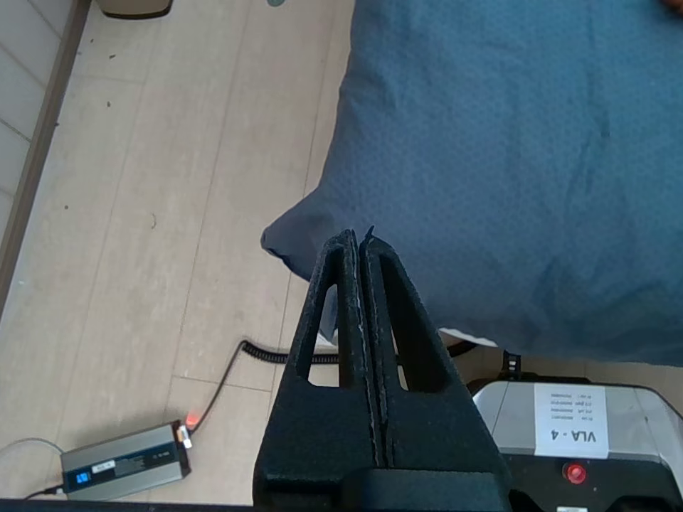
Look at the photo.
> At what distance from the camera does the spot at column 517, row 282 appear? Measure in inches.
16
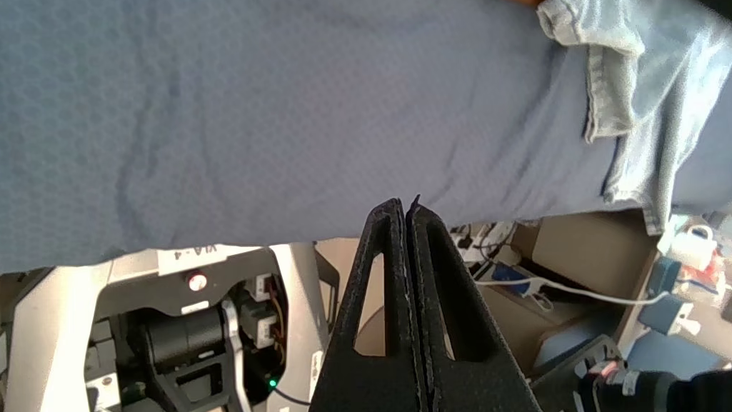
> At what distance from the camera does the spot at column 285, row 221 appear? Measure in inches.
13
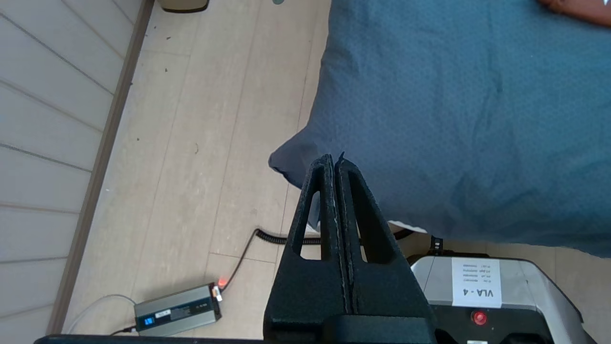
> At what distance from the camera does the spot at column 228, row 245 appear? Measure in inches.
38
